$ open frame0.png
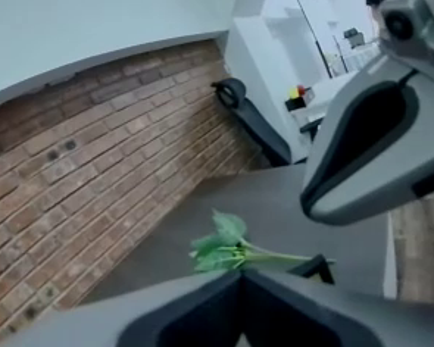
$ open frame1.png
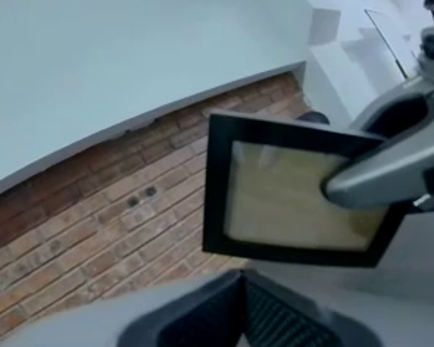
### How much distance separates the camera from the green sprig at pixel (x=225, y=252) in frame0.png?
Approximately 460 millimeters.

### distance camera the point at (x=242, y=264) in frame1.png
Approximately 838 millimeters.

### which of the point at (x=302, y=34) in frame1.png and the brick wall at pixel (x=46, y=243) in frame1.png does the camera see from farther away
The point at (x=302, y=34) in frame1.png.

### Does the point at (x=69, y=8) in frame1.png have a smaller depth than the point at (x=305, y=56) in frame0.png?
Yep.

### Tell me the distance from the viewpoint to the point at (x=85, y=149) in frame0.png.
Approximately 740 millimeters.

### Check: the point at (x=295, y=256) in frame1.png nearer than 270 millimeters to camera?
Yep.

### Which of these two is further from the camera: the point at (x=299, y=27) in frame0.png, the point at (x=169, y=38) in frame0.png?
The point at (x=299, y=27) in frame0.png.

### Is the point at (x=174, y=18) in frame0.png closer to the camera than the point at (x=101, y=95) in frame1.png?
Nope.

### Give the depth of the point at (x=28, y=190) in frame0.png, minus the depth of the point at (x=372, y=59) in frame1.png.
-1097 millimeters.

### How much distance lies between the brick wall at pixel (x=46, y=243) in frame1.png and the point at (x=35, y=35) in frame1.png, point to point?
Approximately 682 millimeters.

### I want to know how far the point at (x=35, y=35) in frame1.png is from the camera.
Approximately 558 millimeters.

